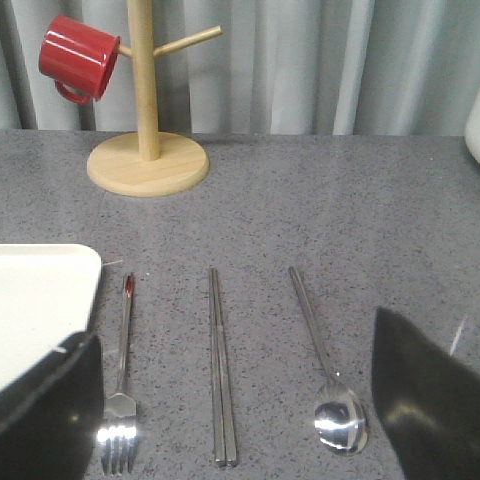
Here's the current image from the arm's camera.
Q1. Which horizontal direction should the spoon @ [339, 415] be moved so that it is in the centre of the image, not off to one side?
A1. left

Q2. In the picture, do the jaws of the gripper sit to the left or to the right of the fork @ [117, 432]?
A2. right

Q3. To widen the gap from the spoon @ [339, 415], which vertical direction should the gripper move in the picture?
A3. up

